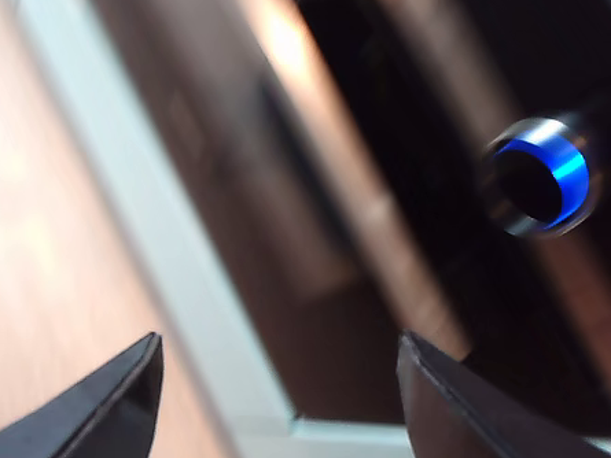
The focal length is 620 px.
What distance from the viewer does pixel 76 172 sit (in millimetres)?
610

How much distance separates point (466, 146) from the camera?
0.31 m

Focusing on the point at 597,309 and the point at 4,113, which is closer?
the point at 597,309

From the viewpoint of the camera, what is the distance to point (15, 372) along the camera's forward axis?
1.804 ft

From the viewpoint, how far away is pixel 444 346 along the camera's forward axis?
1.097 feet

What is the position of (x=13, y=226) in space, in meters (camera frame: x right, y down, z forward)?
(-0.276, -0.002, 0.578)

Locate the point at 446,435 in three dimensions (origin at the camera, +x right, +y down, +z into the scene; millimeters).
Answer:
(23, 34, 105)

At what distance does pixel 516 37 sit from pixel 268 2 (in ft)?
0.43

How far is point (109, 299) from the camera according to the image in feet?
1.94

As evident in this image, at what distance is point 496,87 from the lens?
11.28 inches

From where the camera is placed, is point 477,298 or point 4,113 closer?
point 477,298

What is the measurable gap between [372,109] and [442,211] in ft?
0.21

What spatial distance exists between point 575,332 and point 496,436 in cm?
23.9

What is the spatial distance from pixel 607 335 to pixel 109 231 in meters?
0.46

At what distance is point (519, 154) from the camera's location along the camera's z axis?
0.28 metres

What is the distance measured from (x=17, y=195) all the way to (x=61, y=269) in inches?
3.31

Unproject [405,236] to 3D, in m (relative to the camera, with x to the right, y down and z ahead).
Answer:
(0.053, 0.004, 0.337)

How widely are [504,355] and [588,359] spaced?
1.74 inches

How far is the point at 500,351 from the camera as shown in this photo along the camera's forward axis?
34.1 cm

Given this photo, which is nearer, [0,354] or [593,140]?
[593,140]

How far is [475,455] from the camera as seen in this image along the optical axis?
9.5cm
